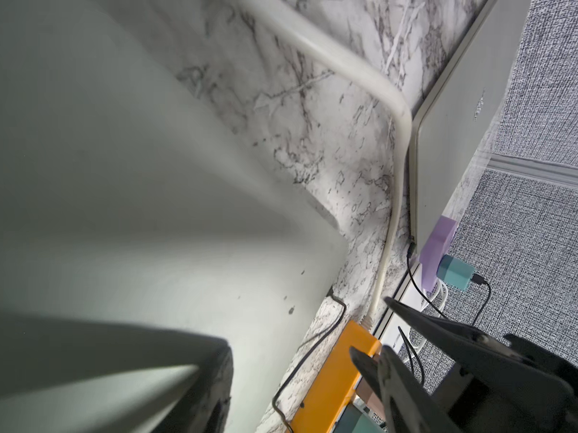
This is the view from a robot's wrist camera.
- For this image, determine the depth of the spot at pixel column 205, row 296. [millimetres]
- 76 millimetres from the camera.
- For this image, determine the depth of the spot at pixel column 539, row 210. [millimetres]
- 637 millimetres from the camera.
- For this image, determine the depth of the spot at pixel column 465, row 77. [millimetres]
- 201 millimetres from the camera.
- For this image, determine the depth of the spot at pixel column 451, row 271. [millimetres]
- 371 millimetres from the camera.
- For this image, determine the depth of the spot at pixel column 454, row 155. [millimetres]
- 266 millimetres from the camera.
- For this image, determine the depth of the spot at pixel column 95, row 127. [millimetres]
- 47 millimetres from the camera.
